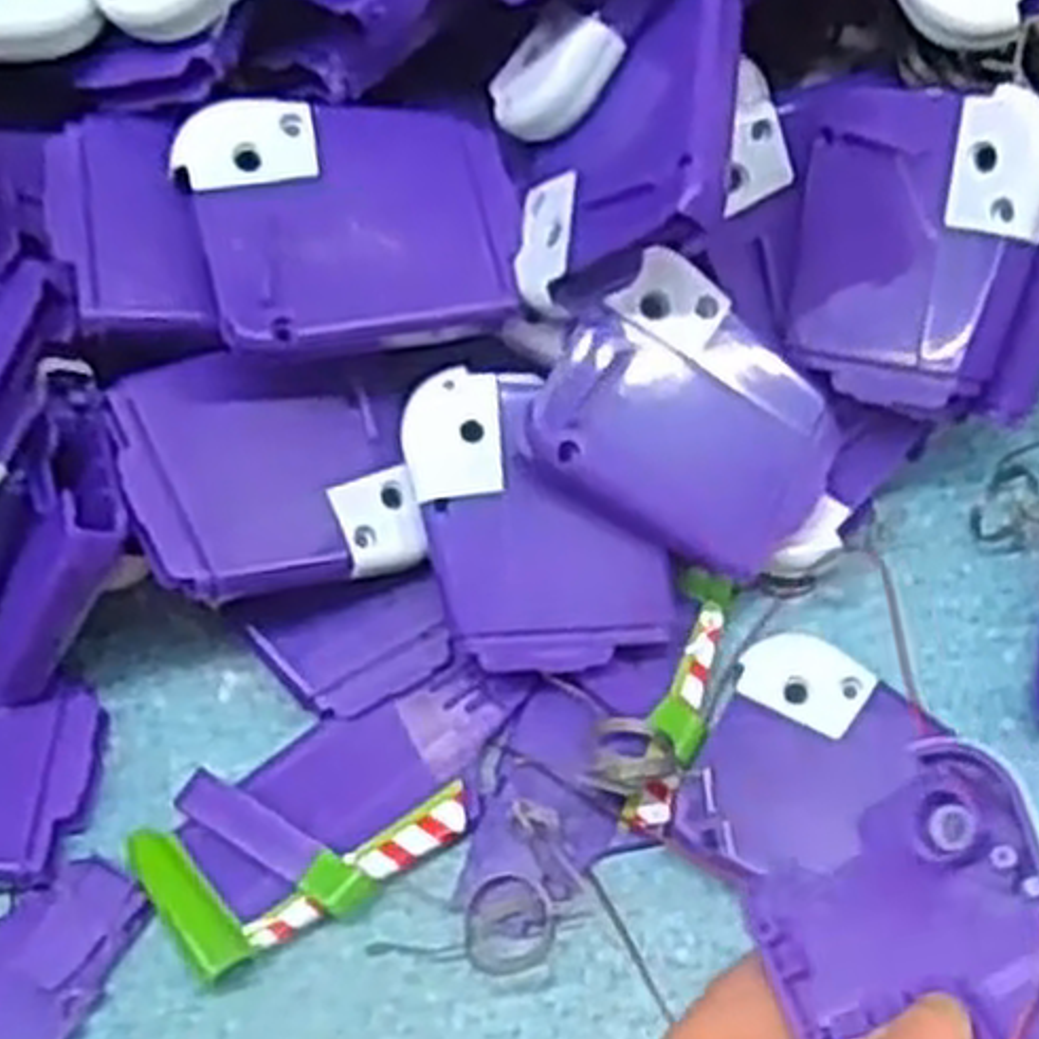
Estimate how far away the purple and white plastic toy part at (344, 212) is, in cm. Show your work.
Edges: (193, 223), (521, 223)
True size ~ 6.5 cm
Apparent size = 521 - 193 = 328 px
Focal length ~ 1600 px
Distance from the camera = focal length * true size / apparent size = 1600 * 6.5 / 328 = 31.7 cm
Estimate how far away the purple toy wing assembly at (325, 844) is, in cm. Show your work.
Edges: (144, 892), (526, 691)
True size ~ 9.0 cm
Apparent size = sqrt((526 - 144)**2 + (892 - 691)**2) = 432 px
Distance from the camera = focal length * true size / apparent size = 1600 * 9.0 / 432 = 33.3 cm
